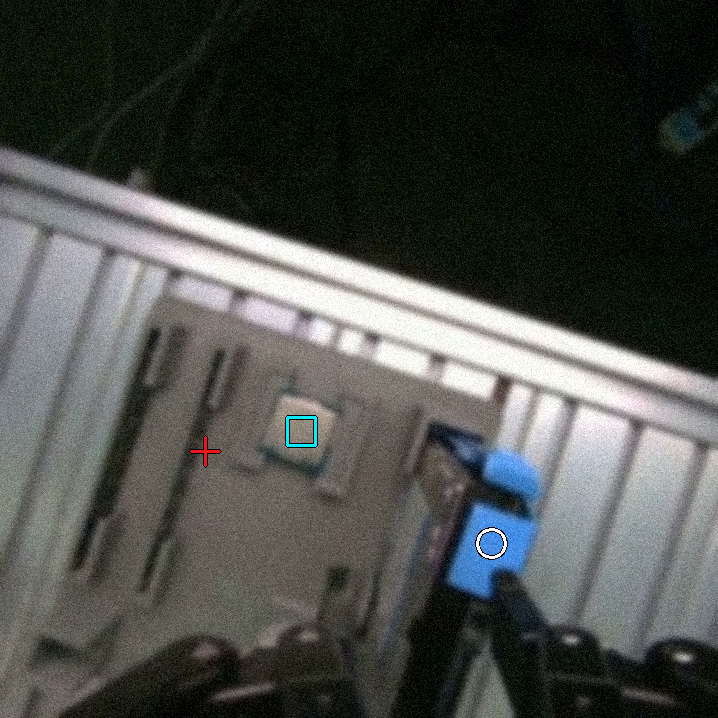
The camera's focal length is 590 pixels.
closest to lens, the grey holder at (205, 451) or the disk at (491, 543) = The disk.
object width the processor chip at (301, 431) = 0.03 m.
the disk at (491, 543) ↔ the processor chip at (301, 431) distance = 0.16 m.
